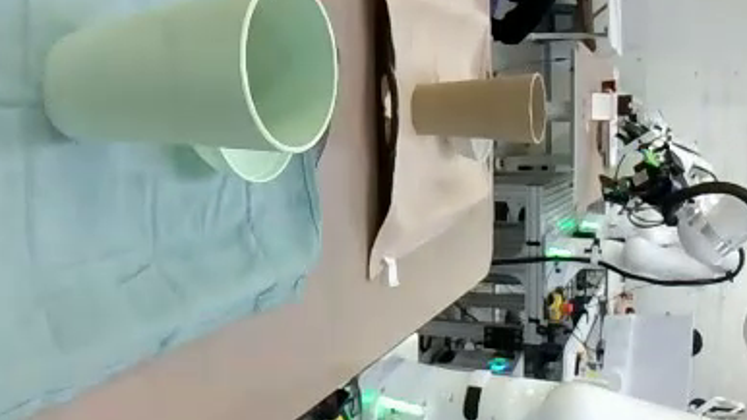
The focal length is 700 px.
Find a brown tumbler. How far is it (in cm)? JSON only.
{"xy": [496, 107], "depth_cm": 82.0}
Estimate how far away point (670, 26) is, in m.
4.824
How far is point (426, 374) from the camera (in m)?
1.171
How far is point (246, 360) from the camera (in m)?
0.586
